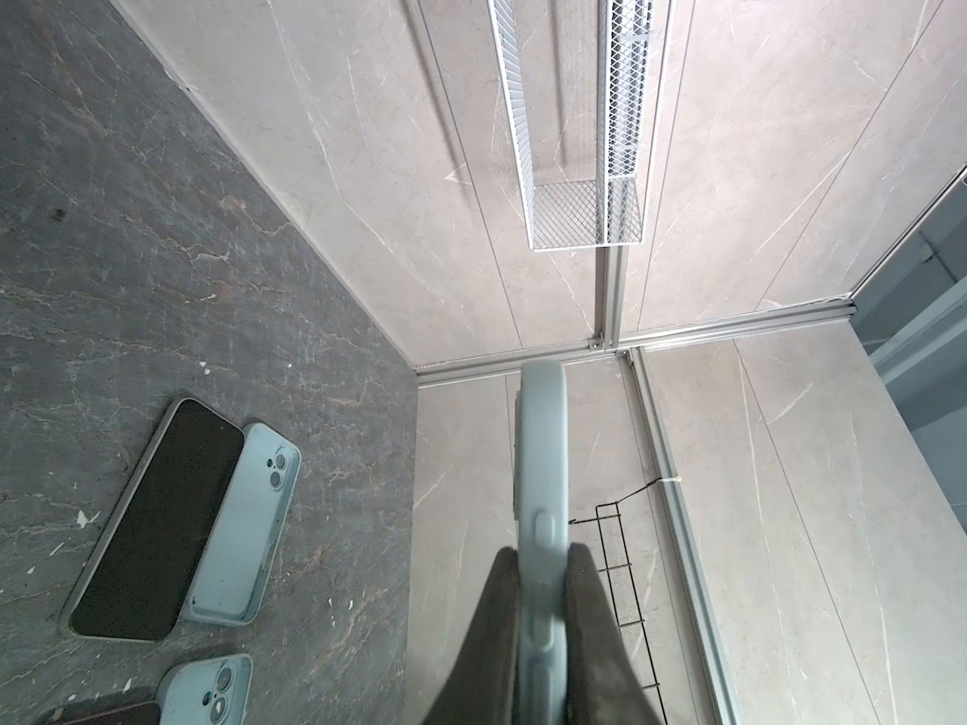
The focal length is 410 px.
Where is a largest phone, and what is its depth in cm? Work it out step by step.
Pixel: (132, 587)
Edge pixels: (115, 508), (203, 551)
Apparent size = sqrt((203 - 115)^2 + (551 - 508)^2) = 98 px
True size: about 6.8 cm
Distance = focal length * true size / apparent size = 410 * 6.8 / 98 = 28.4 cm
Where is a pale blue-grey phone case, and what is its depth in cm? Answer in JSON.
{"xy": [228, 585], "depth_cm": 33.6}
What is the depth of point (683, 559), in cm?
68.4
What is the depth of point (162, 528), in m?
0.285
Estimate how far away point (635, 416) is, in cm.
82.8
